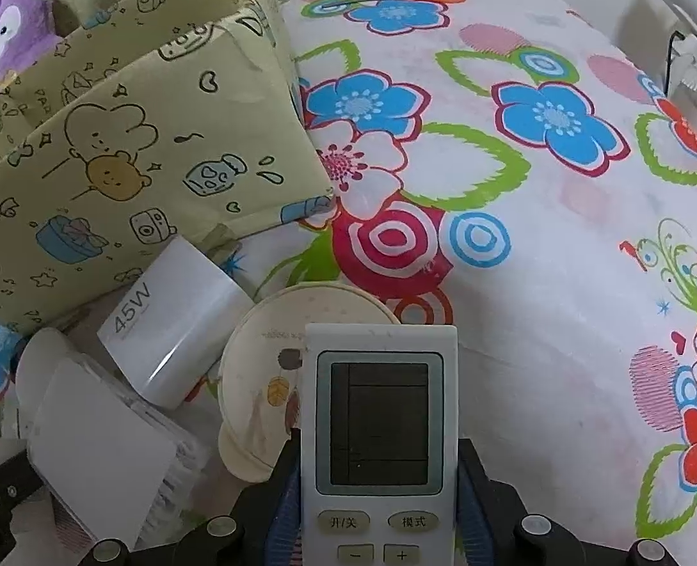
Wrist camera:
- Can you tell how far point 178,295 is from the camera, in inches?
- around 5.5 in
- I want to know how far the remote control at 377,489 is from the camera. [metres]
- around 0.092 m
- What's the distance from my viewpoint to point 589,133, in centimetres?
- around 18.2 cm
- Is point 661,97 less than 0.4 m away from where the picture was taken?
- yes
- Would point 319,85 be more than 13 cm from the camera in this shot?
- yes
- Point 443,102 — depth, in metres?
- around 0.203 m
